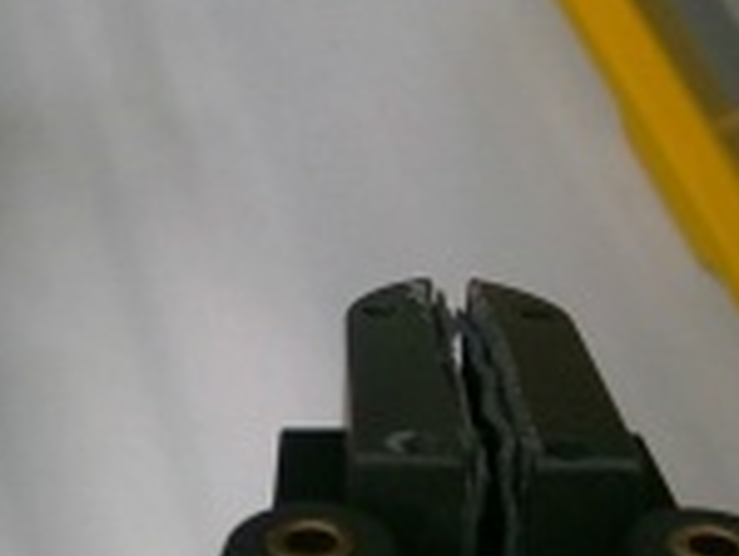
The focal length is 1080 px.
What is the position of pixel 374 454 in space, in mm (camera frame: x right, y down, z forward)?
(0, 13, 77)

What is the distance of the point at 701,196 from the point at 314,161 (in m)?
0.122

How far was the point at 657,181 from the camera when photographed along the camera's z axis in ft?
1.111

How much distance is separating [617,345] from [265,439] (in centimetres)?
10.8

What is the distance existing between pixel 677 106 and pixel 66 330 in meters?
0.200

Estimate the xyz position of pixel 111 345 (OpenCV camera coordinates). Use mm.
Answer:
(-80, 21, 332)

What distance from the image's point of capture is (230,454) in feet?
1.034

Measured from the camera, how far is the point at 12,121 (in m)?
0.368

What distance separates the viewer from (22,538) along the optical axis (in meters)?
0.308

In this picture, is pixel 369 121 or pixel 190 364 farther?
pixel 369 121

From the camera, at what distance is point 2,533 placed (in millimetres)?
309

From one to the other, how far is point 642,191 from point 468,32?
0.272 ft

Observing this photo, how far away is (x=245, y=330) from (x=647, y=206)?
5.18 inches

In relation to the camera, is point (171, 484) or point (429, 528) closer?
point (429, 528)

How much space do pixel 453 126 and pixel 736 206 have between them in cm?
9.4

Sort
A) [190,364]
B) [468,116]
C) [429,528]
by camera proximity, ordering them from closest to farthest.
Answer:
1. [429,528]
2. [190,364]
3. [468,116]

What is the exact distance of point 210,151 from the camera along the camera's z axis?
359 millimetres

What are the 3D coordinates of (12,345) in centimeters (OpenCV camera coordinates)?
(-11.2, 2.1, 33.3)

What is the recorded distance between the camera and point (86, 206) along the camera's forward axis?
1.159 feet

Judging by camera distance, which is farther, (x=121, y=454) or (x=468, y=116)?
(x=468, y=116)

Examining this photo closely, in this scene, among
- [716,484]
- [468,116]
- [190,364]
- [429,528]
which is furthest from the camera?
[468,116]

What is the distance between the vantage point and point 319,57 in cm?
37.3

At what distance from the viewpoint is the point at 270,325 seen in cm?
33.2
